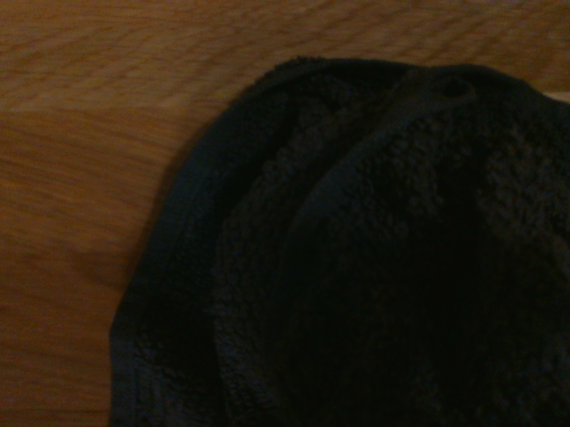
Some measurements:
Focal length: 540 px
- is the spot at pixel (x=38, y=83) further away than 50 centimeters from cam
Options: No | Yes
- No
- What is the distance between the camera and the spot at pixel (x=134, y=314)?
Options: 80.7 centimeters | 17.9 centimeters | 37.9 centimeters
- 17.9 centimeters
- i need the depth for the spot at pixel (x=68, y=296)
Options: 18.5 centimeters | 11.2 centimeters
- 18.5 centimeters
